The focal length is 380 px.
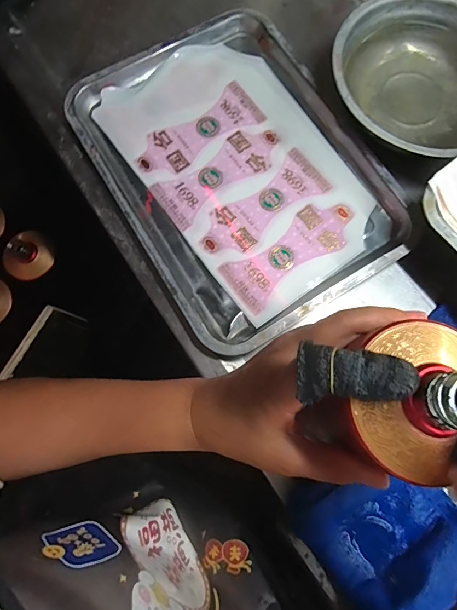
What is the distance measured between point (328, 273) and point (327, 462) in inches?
8.04

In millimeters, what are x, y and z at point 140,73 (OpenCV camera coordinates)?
(-100, -263, 424)

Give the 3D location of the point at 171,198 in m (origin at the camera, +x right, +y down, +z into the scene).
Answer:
(-0.061, -0.113, 0.400)

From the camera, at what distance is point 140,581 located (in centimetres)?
22.8

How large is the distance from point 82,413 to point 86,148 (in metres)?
0.269

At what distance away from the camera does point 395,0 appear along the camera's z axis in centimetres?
40.0

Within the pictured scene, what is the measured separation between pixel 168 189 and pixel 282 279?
0.508 feet

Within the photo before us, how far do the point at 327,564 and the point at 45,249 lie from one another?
0.552m

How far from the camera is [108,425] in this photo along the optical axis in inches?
11.08

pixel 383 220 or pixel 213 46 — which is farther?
pixel 213 46

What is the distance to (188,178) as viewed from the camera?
0.406 metres

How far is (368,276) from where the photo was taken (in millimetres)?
363

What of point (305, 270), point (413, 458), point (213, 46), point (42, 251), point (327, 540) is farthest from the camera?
point (42, 251)

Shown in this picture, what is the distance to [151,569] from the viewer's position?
24.3 cm

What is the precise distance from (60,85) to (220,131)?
19.4 cm

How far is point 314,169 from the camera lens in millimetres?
406

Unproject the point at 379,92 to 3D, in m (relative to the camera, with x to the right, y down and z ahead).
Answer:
(0.171, -0.241, 0.419)

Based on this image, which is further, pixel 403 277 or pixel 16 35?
pixel 16 35

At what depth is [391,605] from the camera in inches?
11.33

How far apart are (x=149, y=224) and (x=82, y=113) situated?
15.1cm

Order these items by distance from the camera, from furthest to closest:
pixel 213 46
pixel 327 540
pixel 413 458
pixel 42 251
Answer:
pixel 42 251
pixel 213 46
pixel 327 540
pixel 413 458

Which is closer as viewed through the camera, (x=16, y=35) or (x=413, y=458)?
(x=413, y=458)

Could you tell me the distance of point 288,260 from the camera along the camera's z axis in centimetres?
38.5
